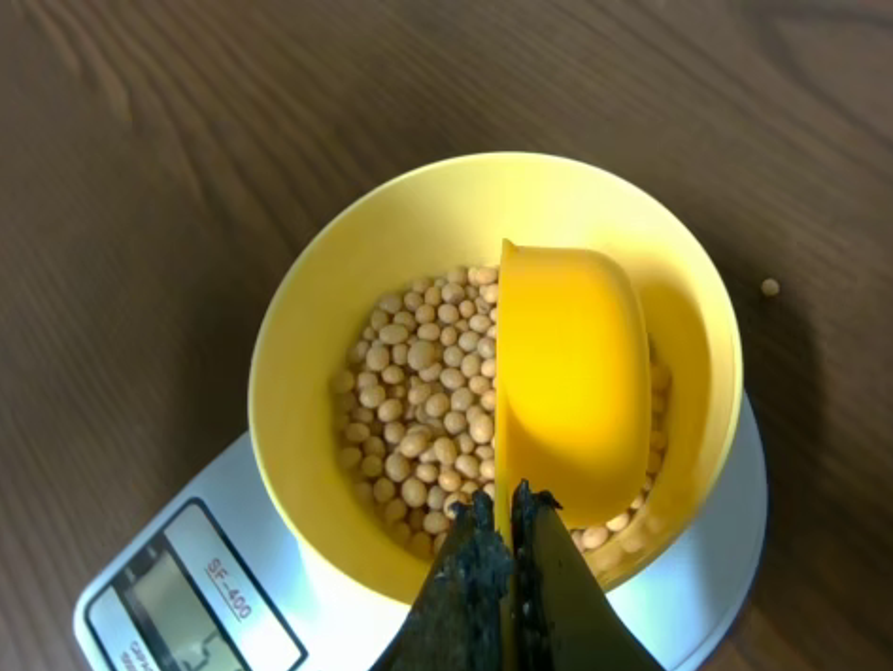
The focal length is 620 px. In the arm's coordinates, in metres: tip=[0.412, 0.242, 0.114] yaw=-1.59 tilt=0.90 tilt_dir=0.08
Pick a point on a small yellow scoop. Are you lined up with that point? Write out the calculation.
Small yellow scoop: pixel (572, 431)
Going straight down, the gripper lands at: (534, 606)
Error right in the picture ≈ 0.015 m
Error up in the picture ≈ 0.023 m
Picture right, in the arm's axes = (cos(yaw), sin(yaw)) = (cos(-1.59), sin(-1.59)) = (-0.019, -1.000)
Picture up, in the arm's axes = (-sin(yaw), cos(yaw)) = (1.000, -0.019)
Move = error right × picture right + error up × picture up = 0.015 × (-0.019, -1.000) + 0.023 × (1.000, -0.019) = (0.023, -0.015) m
Goal = tip + move = (0.412, 0.242) + (0.023, -0.015) = (0.435, 0.227) m
Length of the move = √(0.023² + (-0.015)²) = 0.027 m
Lined up (within 0.02 m)? 0.027 ≥ 0.02, so no
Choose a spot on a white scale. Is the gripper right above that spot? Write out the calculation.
White scale: pixel (202, 607)
Going straight down, the gripper lands at: (534, 606)
Error right in the picture ≈ -0.106 m
Error up in the picture ≈ -0.002 m
Picture right, in the arm's axes = (cos(yaw), sin(yaw)) = (cos(-1.59), sin(-1.59)) = (-0.019, -1.000)
Picture up, in the arm's axes = (-sin(yaw), cos(yaw)) = (1.000, -0.019)
Move = error right × picture right + error up × picture up = -0.106 × (-0.019, -1.000) + (-0.002) × (1.000, -0.019) = (0.000, 0.106) m
Goal = tip + move = (0.412, 0.242) + (0.000, 0.106) = (0.412, 0.348) m
Length of the move = √(0.000² + 0.106²) = 0.106 m
Lined up (within 0.02 m)? 0.106 ≥ 0.02, so no
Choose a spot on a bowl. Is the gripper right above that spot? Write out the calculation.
Bowl: pixel (433, 220)
Going straight down, the gripper lands at: (534, 606)
Error right in the picture ≈ -0.022 m
Error up in the picture ≈ 0.101 m
Picture right, in the arm's axes = (cos(yaw), sin(yaw)) = (cos(-1.59), sin(-1.59)) = (-0.019, -1.000)
Picture up, in the arm's axes = (-sin(yaw), cos(yaw)) = (1.000, -0.019)
Move = error right × picture right + error up × picture up = -0.022 × (-0.019, -1.000) + 0.101 × (1.000, -0.019) = (0.101, 0.020) m
Goal = tip + move = (0.412, 0.242) + (0.101, 0.020) = (0.513, 0.262) m
Length of the move = √(0.101² + 0.020²) = 0.103 m
Lined up (within 0.02 m)? 0.103 ≥ 0.02, so no
